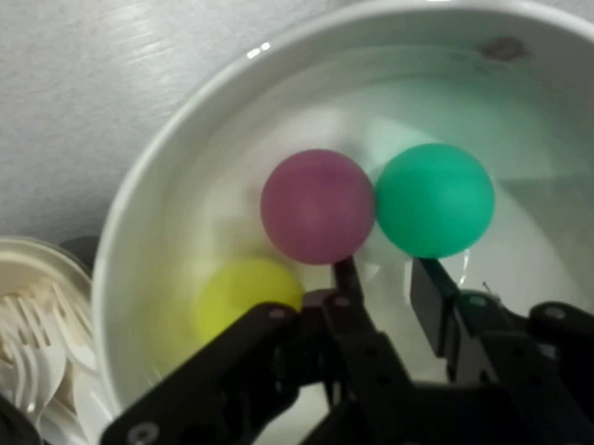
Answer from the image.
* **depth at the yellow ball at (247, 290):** 16 centimeters
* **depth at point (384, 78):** 15 centimeters
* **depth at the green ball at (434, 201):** 14 centimeters
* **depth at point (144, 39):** 17 centimeters
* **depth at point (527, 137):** 15 centimeters
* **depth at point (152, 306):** 15 centimeters
